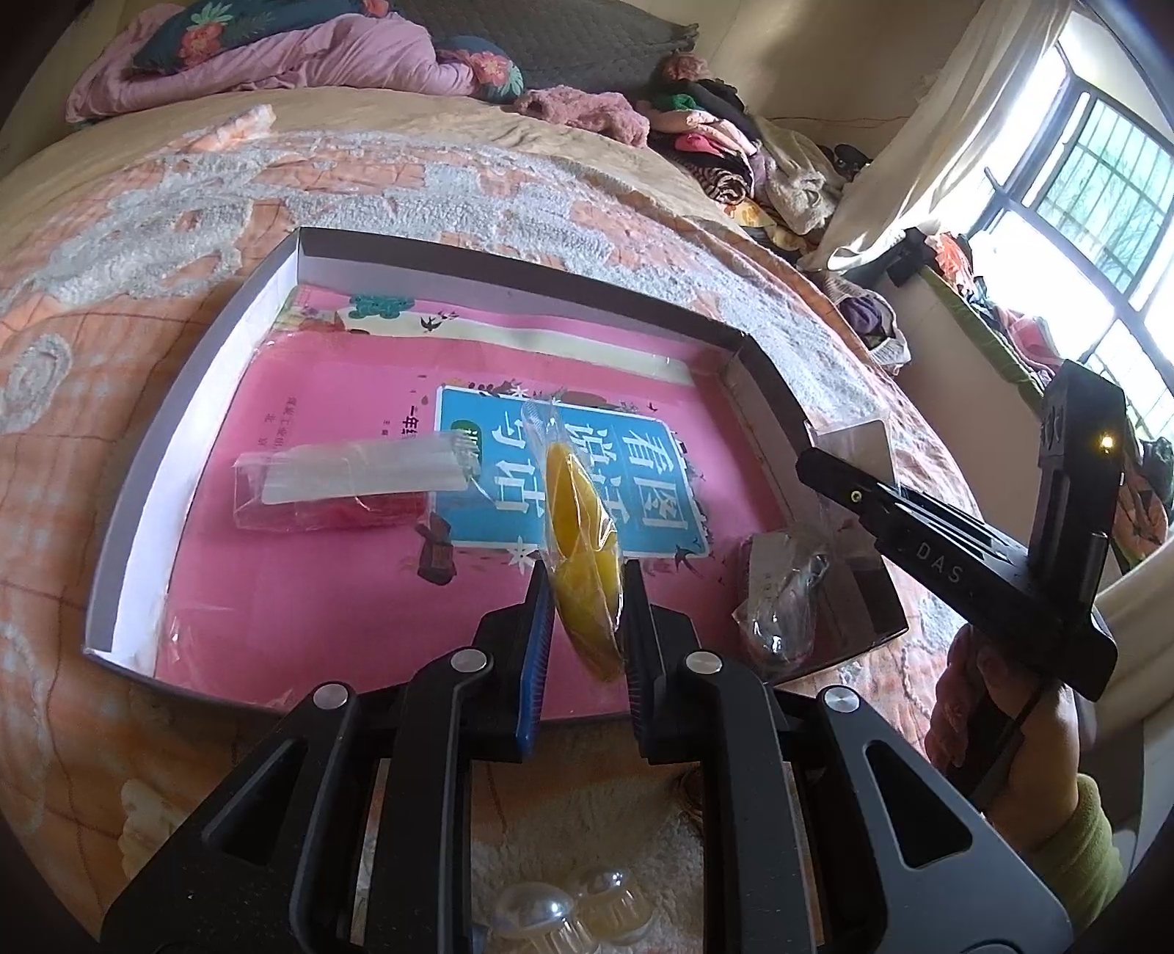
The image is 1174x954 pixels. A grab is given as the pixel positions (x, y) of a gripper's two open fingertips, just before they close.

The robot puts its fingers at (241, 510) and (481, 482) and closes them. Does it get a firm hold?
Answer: Yes

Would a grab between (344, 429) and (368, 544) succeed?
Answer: Yes

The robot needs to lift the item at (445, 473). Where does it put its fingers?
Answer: [[333, 420], [391, 553]]

